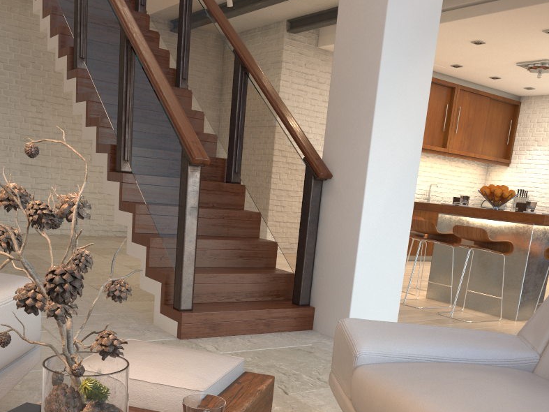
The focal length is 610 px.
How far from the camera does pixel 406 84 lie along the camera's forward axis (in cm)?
389

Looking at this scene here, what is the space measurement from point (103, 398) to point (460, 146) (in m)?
9.93

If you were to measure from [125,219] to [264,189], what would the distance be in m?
1.02

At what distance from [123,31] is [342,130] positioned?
1617 mm

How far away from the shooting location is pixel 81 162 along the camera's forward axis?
28.4 ft

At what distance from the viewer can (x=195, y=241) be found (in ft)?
11.8

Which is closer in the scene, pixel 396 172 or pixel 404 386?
pixel 404 386

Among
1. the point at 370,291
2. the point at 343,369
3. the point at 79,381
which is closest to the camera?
the point at 79,381

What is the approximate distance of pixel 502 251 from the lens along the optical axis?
201 inches

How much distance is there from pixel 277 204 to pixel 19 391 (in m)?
2.38

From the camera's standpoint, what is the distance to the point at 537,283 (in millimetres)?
5243

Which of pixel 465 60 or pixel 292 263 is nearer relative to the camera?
pixel 292 263

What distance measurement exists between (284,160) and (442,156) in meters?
6.74

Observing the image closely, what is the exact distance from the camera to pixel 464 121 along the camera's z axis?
10.1 metres

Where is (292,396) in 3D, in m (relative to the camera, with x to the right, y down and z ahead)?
(0.08, 0.86, 2.68)

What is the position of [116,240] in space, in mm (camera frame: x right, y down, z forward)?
(-2178, 480, 8485)

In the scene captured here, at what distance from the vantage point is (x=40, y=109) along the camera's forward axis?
328 inches

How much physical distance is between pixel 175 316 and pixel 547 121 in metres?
8.72

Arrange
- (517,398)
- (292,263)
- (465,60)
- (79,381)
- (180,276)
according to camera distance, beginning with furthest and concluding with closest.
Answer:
(465,60)
(292,263)
(180,276)
(517,398)
(79,381)

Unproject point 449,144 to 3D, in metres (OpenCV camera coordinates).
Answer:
(2.75, -0.93, 9.90)

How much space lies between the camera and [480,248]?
16.3 ft

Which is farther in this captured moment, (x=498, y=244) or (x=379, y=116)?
(x=498, y=244)

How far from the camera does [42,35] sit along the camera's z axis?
8311 mm
